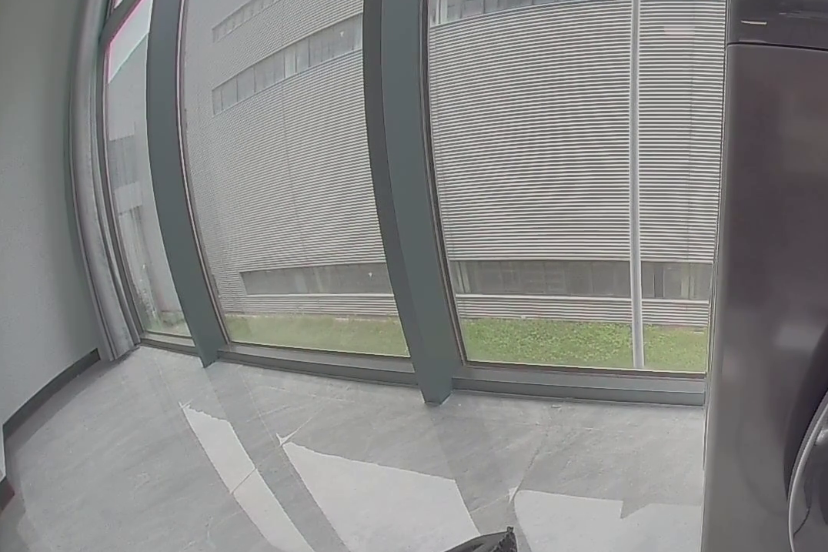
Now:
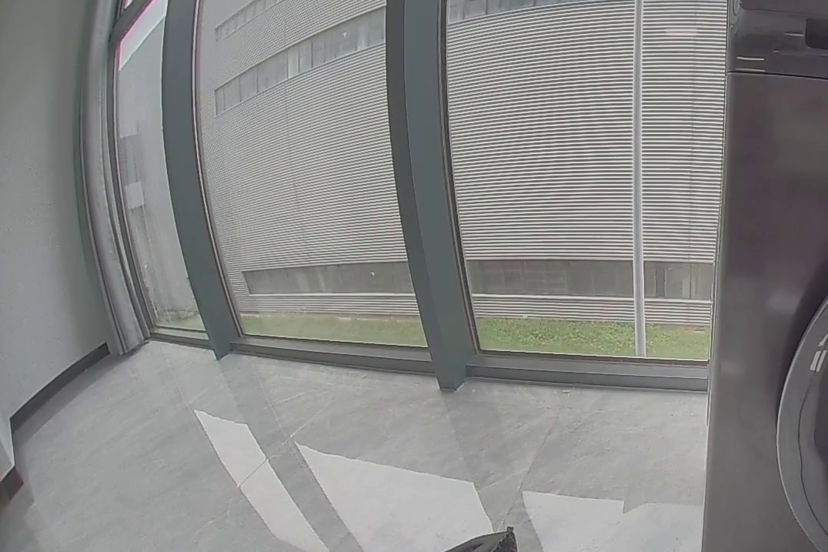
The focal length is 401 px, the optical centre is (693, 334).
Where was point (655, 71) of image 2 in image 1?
[653, 69]
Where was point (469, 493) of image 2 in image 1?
[460, 511]
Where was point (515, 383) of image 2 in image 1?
[504, 397]
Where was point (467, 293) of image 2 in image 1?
[452, 300]
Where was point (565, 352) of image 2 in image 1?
[557, 364]
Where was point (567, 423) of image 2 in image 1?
[557, 441]
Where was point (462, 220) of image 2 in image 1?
[451, 224]
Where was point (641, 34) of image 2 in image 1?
[638, 31]
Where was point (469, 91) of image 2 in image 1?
[462, 91]
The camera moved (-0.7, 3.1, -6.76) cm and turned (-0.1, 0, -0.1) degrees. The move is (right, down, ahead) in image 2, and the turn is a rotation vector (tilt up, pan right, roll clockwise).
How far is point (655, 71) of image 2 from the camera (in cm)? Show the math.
Match in image 1: (653, 69)
Lens distortion: too large to triangulate
Estimated depth ≈ 87.2 cm
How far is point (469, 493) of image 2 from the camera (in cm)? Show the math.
Match in image 1: (460, 511)
Lens distortion: too large to triangulate
Estimated depth ≈ 77.3 cm
